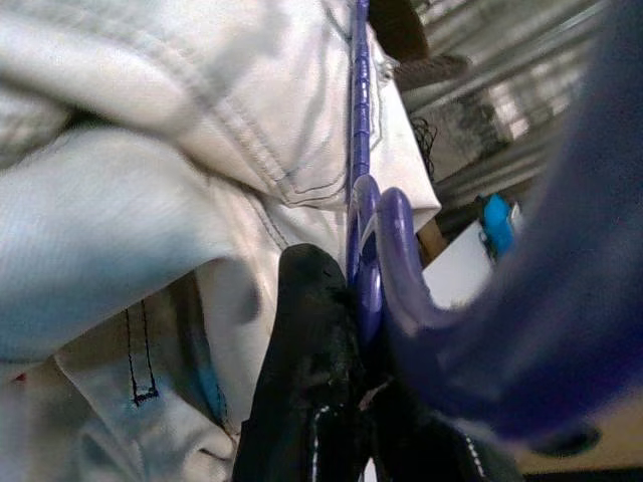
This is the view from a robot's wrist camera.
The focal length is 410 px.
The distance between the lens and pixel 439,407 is 0.060 meters.
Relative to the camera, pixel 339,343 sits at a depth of 0.065 meters.
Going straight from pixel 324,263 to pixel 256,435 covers 0.037 meters.
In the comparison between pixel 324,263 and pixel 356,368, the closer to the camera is pixel 356,368.
